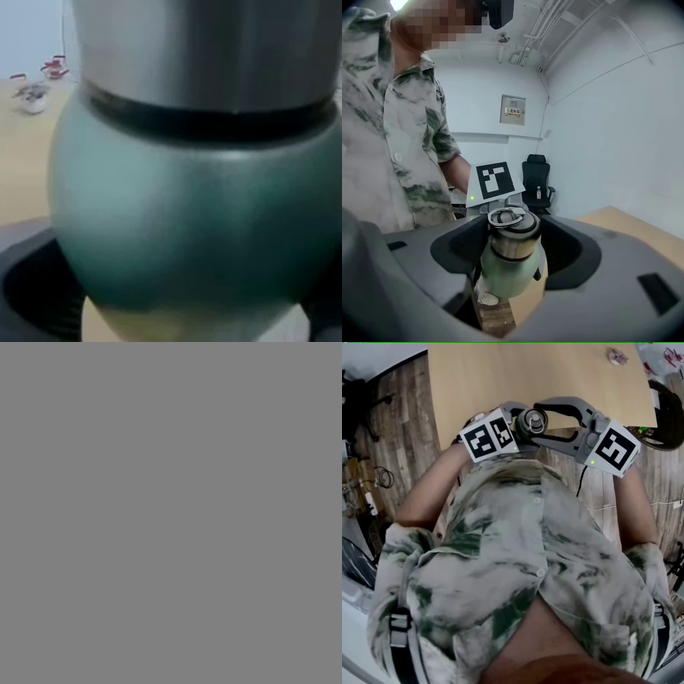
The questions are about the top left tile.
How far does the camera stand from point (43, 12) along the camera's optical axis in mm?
1640

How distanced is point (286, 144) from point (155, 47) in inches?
2.68

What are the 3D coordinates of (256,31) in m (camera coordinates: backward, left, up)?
(-0.070, -0.032, 0.051)

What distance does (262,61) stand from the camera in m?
0.076

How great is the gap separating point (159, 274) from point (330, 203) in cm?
8.5

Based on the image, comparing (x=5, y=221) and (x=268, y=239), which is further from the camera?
(x=5, y=221)

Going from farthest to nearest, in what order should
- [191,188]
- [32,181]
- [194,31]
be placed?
[32,181]
[191,188]
[194,31]

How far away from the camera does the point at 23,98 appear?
0.572m

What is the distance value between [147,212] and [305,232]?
0.071m

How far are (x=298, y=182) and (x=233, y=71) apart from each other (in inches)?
2.18

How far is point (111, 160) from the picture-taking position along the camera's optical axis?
3.77 inches

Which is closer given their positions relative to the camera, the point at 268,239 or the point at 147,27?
the point at 147,27

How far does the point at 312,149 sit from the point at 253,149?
30 mm

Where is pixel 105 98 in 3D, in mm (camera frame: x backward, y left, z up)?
(-93, 29, 30)

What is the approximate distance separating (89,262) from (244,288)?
2.90 inches

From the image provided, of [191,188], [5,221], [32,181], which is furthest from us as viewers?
[32,181]

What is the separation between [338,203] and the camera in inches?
4.01

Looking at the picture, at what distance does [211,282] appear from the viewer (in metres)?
0.106

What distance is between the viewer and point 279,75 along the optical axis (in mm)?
79

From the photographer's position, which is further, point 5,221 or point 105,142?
point 5,221

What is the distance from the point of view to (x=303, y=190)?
9.4 centimetres

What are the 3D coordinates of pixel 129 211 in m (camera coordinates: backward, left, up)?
(-0.099, 0.017, -0.017)

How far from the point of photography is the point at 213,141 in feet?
0.296
